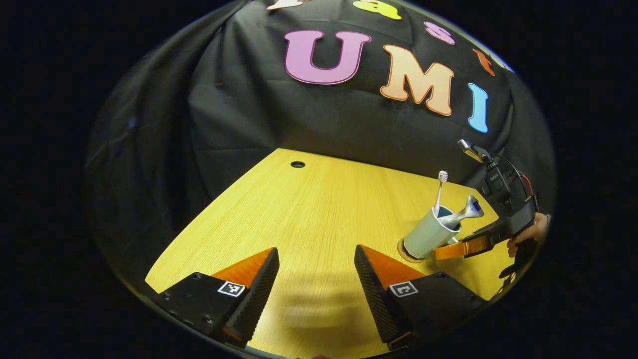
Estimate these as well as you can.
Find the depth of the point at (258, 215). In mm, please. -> 327 mm
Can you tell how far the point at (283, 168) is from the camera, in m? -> 0.540 m
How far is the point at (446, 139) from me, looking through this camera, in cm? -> 51.2 cm
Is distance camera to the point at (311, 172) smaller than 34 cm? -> no
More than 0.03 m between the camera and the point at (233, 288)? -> yes
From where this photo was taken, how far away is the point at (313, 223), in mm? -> 331 mm
